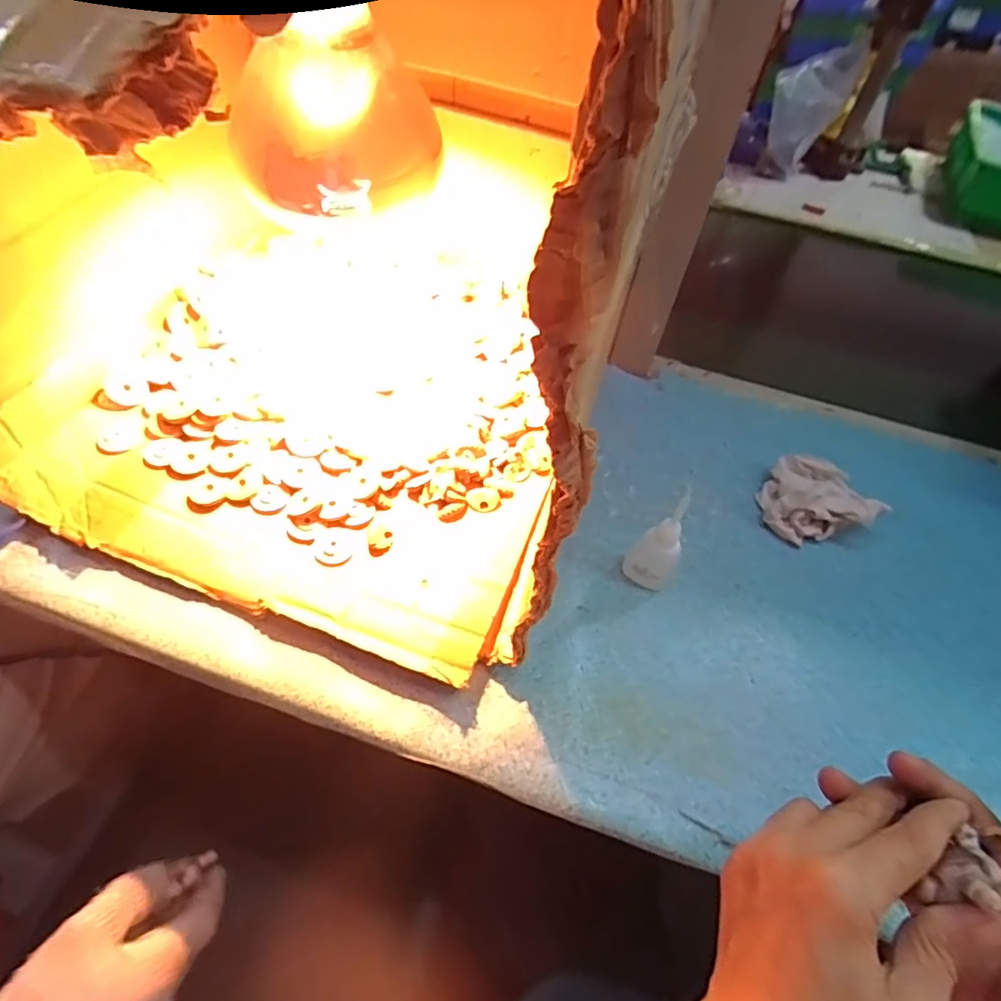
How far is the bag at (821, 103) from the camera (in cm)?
82.2
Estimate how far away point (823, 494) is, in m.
0.429
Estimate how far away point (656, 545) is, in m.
0.373
